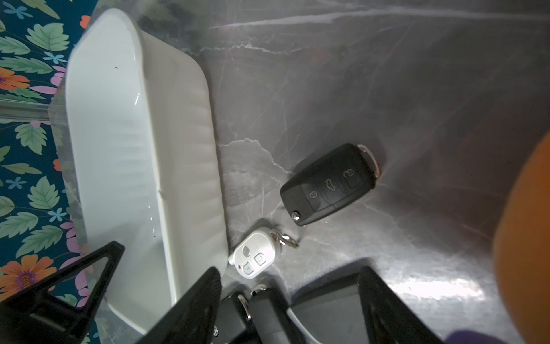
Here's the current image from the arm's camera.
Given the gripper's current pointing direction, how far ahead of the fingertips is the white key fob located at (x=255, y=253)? about 5.5 centimetres
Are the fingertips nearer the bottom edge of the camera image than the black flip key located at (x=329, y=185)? yes
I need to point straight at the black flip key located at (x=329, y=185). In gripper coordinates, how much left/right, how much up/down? right: 3.0 centimetres and up: 2.3 centimetres
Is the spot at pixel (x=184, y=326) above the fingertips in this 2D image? no
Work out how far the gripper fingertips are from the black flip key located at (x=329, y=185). about 5.8 centimetres
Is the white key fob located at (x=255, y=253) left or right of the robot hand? left
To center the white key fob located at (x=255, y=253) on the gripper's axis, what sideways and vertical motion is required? left: 2.3 centimetres and down: 4.8 centimetres
